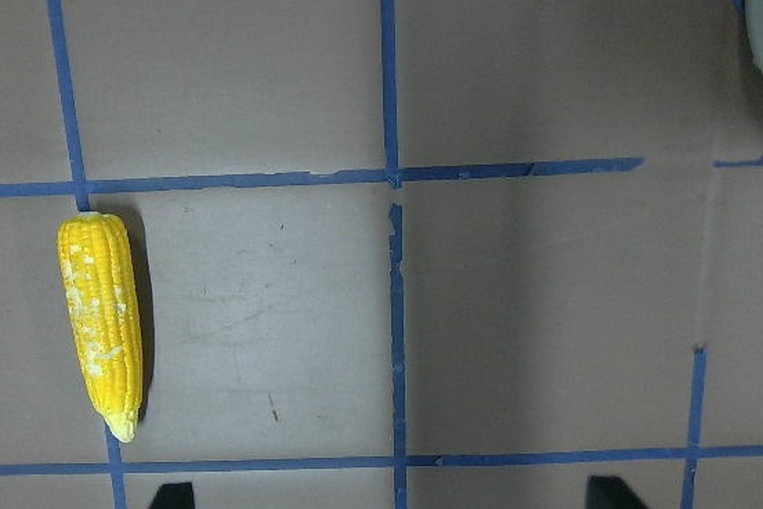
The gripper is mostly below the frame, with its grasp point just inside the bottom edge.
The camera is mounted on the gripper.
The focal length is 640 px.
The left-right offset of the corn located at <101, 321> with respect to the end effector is 7.2in to the left.
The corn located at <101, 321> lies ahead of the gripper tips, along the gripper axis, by 11.7in.
